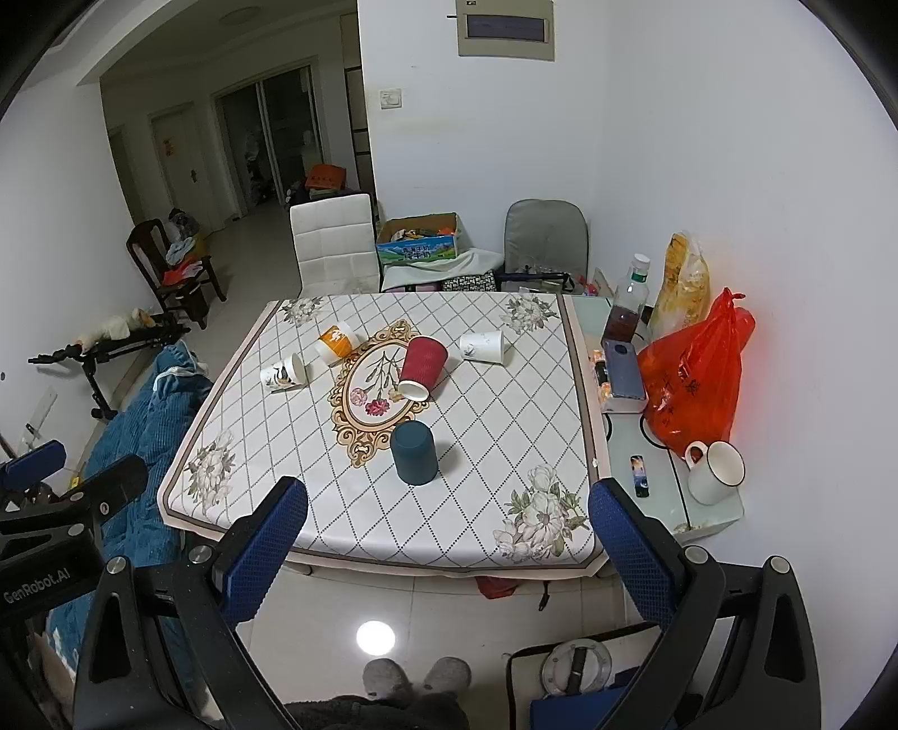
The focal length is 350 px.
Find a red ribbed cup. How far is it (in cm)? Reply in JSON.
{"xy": [425, 356], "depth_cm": 68.5}
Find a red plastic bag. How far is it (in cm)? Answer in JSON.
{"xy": [690, 371], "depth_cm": 51.5}
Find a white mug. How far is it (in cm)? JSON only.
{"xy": [715, 477], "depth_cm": 43.9}
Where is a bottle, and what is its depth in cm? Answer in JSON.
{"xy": [631, 292], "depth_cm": 66.9}
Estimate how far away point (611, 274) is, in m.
1.216
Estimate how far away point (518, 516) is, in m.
0.525
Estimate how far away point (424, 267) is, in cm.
145.0
